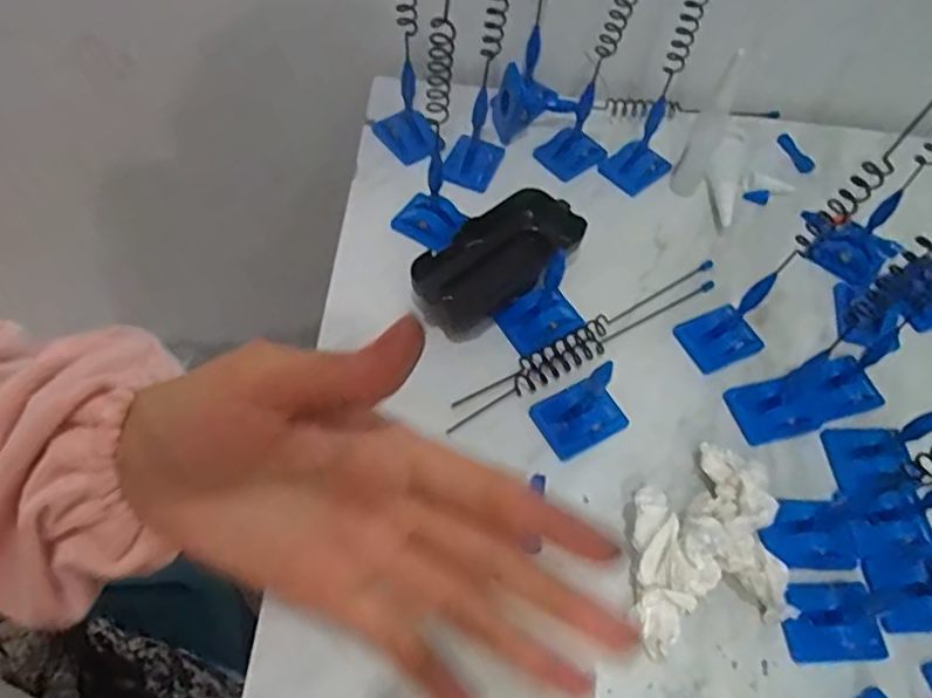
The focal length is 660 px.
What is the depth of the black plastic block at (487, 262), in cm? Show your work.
Endpoints: (422, 313), (569, 204)
True span: about 10.8 cm
Apparent span = sqrt((569 - 422)^2 + (313 - 204)^2) = 183 px
Distance = focal length * true span / apparent span = 660 * 10.8 / 183 = 39.0 cm
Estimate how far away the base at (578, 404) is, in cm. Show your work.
Endpoints: (529, 416), (613, 367)
True span: about 5.1 cm
Apparent span = sqrt((613 - 529)^2 + (416 - 367)^2) = 97 px
Distance = focal length * true span / apparent span = 660 * 5.1 / 97 = 34.7 cm
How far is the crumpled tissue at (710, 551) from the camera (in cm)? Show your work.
Endpoints: (730, 450), (654, 659)
True span: about 10.3 cm
Apparent span = sqrt((730 - 654)^2 + (659 - 450)^2) = 222 px
Distance = focal length * true span / apparent span = 660 * 10.3 / 222 = 30.6 cm
